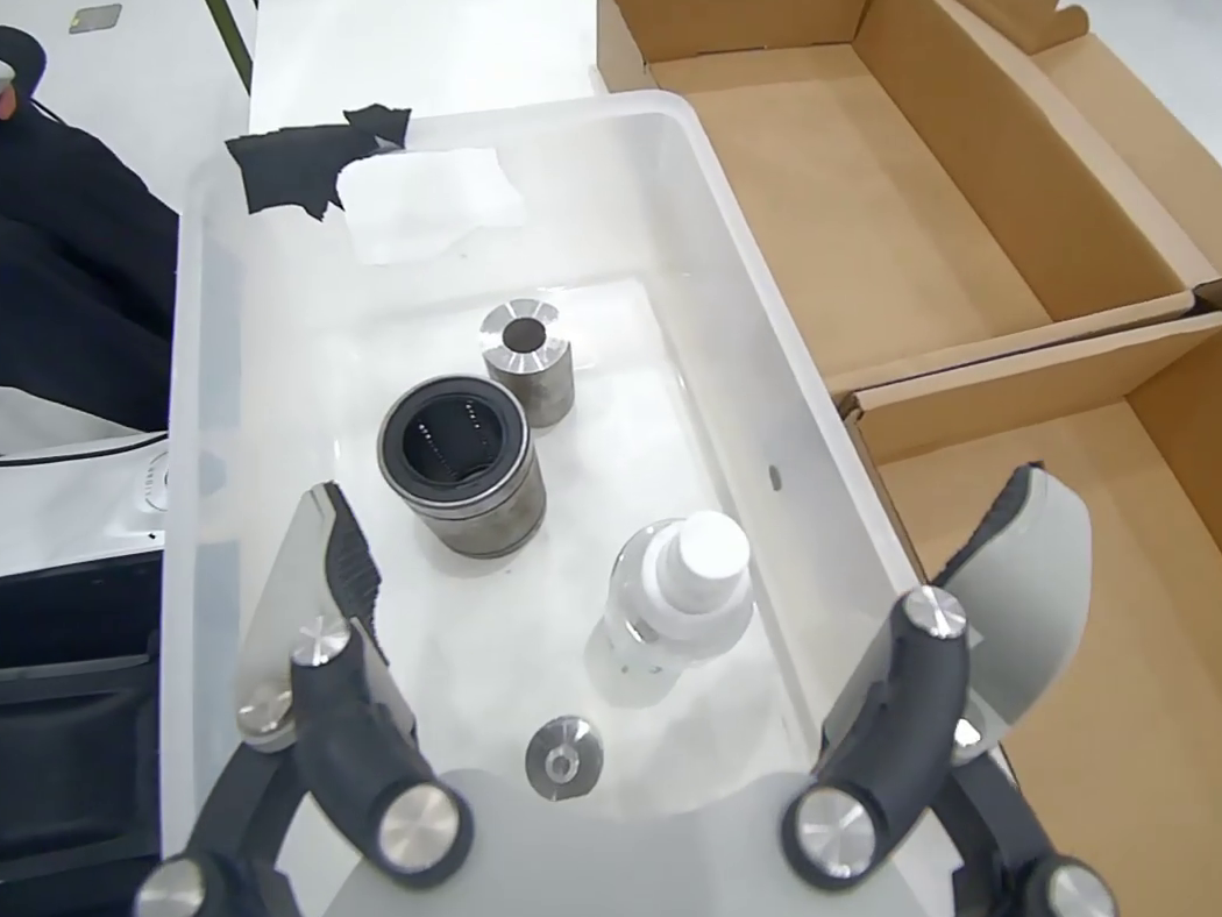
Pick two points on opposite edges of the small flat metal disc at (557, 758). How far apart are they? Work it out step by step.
True size ≈ 2.5 cm
Opposite edges: (525, 758), (603, 758)
Apparent size = 603 - 525 = 78 px
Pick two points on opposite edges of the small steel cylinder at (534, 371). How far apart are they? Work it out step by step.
True size ≈ 5.9 cm
Opposite edges: (507, 303), (555, 423)
Apparent size = √((555 - 507)² + (423 - 303)²) = 129 px
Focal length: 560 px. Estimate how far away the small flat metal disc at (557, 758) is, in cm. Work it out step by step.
Depth = focal length · true size / apparent size = 560 · 2.5 / 78 = 17.9 cm
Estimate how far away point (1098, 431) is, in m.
0.287
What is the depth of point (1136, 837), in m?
0.209
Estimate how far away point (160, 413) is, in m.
0.575
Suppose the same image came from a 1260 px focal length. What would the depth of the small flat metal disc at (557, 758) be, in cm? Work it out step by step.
Depth = focal length · true size / apparent size = 1260 · 2.5 / 78 = 40.4 cm
